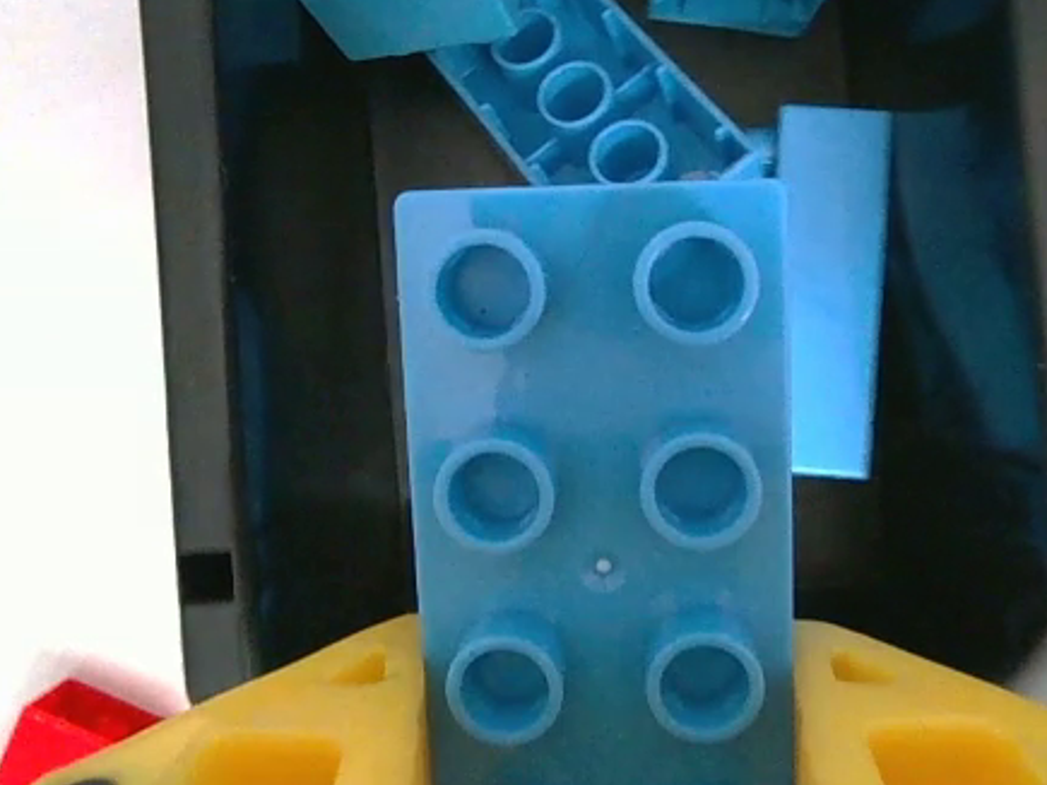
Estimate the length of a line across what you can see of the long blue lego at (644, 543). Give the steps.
Physical size ≈ 3.0 cm
Edge pixels: (417, 550), (789, 539)
Size in the image = √((789 − 417)² + (550 − 539)²) = 372 px
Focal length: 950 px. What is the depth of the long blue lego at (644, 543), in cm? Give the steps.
Distance from the camera = focal length × physical size ÷ size in the image = 950 × 3.0 ÷ 372 = 7.7 cm
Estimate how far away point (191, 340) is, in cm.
12.0
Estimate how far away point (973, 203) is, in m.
0.135
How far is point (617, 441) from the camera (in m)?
0.076
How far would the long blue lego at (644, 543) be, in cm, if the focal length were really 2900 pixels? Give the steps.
Distance from the camera = focal length × physical size ÷ size in the image = 2900 × 3.0 ÷ 372 = 23.4 cm
